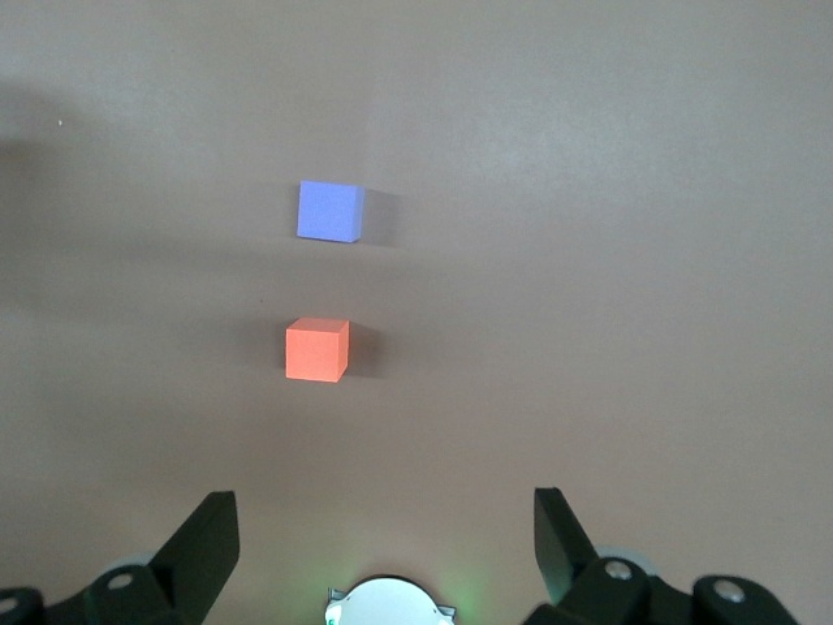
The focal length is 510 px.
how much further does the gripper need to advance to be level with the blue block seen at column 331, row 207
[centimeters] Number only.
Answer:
40.0
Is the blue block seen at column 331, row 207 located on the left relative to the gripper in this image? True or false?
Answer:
True
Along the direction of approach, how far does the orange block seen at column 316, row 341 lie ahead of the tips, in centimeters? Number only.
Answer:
42.2
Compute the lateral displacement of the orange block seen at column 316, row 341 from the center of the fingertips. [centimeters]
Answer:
left: 10.4
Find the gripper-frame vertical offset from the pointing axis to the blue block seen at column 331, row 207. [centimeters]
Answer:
up: 13.0
